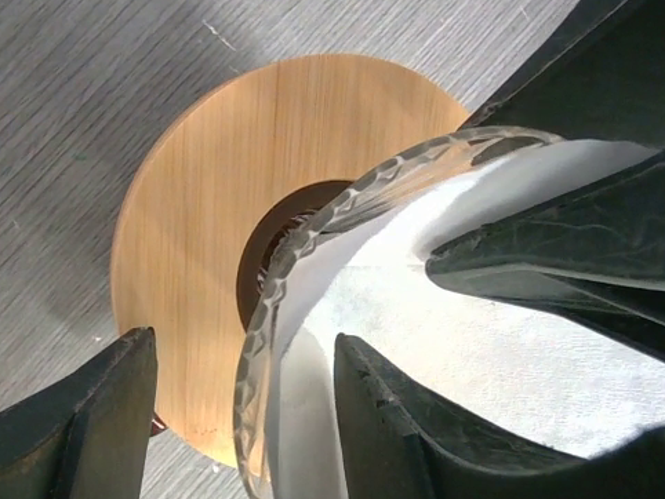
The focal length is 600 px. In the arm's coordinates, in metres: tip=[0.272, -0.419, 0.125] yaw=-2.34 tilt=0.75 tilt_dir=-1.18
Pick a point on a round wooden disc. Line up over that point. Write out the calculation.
Round wooden disc: at (298, 124)
Spot straight below the gripper: (230, 333)
Offset right in the picture ≈ 0.018 m
Offset up in the picture ≈ 0.055 m
Picture right, in the arm's axes = (cos(yaw), sin(yaw)) = (cos(-2.34), sin(-2.34)) = (-0.696, -0.718)
Picture up, in the arm's axes = (-sin(yaw), cos(yaw)) = (0.718, -0.696)
Move = offset right × picture right + offset up × picture up = 0.018 × (-0.696, -0.718) + 0.055 × (0.718, -0.696) = (0.027, -0.051) m
Goal = tip + move = (0.272, -0.419) + (0.027, -0.051) = (0.299, -0.470) m
Distance to move = √(0.027² + (-0.051)²) = 0.058 m
Lined up already (within 0.02 m)? 0.058 ≥ 0.02, so no
